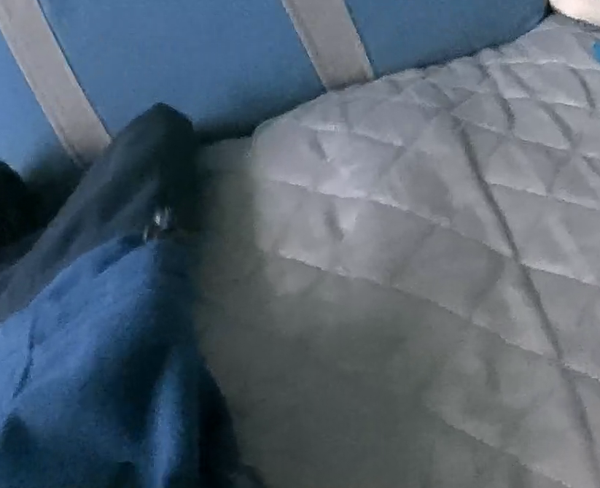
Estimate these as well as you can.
Query: camera to point x=352, y=17 distance pls
(Unit: cm) Just the number.
Result: 38.1
Query: Camera distance of point x=345, y=369 in cm? Just the number.
Result: 23.1
Query: what depth is point x=366, y=469 at
(Unit: cm) Just the number.
Result: 19.2
Query: hey which is further back, point x=12, y=152 or point x=367, y=270
Result: point x=12, y=152
